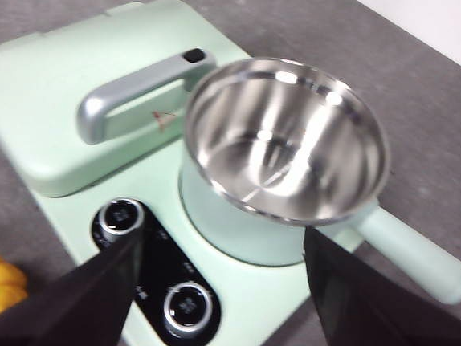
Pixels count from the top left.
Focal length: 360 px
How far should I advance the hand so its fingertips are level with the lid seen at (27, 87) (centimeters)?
Approximately 23 cm
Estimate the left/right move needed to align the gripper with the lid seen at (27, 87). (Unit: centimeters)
18 cm left
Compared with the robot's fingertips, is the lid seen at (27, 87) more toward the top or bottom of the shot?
Top
